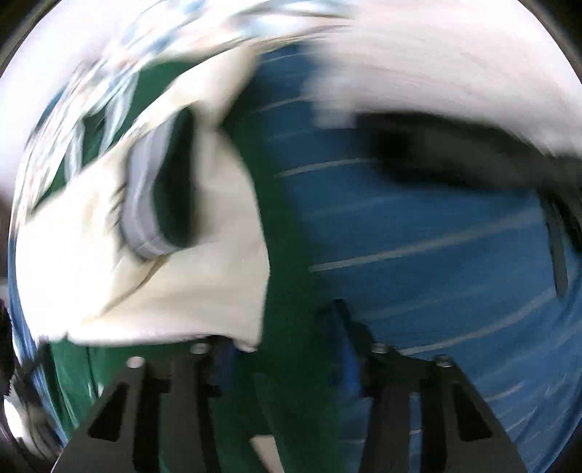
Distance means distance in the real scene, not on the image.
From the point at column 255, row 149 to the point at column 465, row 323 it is 7 in.
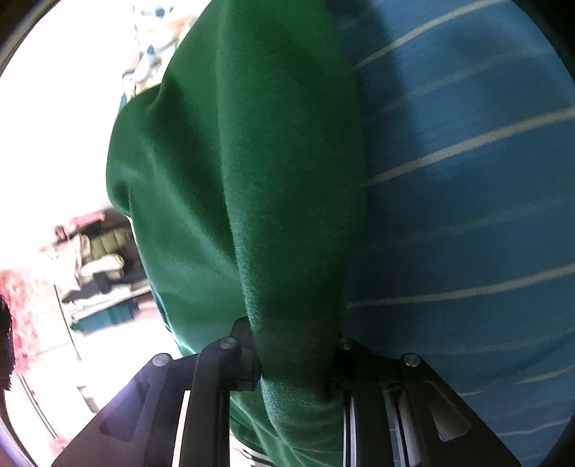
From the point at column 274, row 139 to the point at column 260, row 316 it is 2 in.
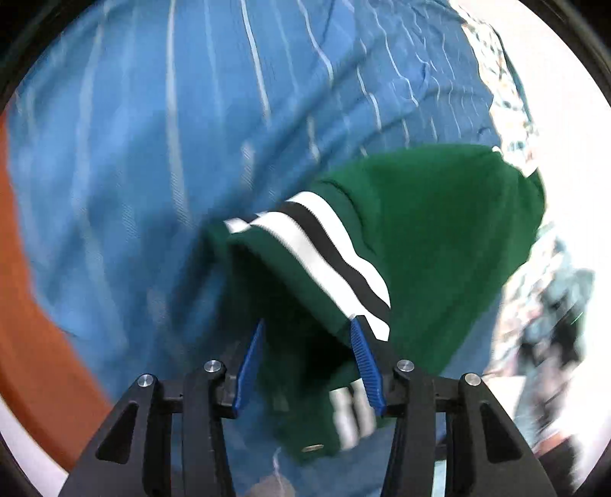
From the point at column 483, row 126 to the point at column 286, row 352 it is 20 in.
